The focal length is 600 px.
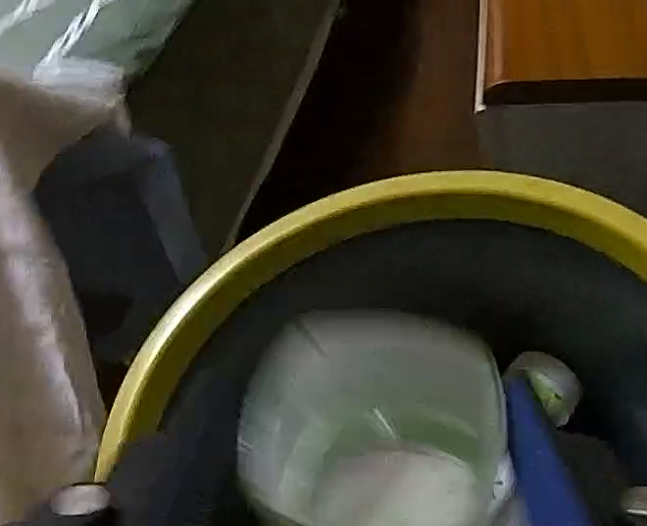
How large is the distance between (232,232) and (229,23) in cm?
35.2

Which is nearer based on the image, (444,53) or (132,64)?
(132,64)

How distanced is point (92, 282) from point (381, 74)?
49.56 inches

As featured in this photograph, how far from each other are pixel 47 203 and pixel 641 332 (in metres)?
0.42

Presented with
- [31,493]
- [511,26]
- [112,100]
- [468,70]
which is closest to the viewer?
[31,493]

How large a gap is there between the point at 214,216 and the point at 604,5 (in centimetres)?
62.5

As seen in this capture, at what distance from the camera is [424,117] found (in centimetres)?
143.8

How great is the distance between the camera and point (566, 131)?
18.81 inches

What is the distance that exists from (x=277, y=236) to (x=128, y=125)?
268 millimetres

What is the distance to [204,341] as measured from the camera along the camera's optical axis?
9.70 inches

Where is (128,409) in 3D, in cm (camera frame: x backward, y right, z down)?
(-21.9, -7.5, 5.7)

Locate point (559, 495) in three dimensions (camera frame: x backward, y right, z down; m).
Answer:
(-0.082, 0.035, 0.036)

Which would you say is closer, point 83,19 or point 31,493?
point 31,493

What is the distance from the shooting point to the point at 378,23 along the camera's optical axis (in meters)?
1.76

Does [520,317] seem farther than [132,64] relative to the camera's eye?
No

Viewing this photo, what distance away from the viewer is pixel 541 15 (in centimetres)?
51.5

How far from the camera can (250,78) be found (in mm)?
1004

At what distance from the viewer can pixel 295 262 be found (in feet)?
0.84

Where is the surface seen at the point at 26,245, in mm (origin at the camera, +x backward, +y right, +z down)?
(-306, -165, -8)

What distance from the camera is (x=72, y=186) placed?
0.45 m

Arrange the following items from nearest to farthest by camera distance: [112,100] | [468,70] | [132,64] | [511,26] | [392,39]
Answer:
[112,100] < [511,26] < [132,64] < [468,70] < [392,39]

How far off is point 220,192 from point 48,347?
0.67 m

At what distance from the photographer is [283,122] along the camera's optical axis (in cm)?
111.1
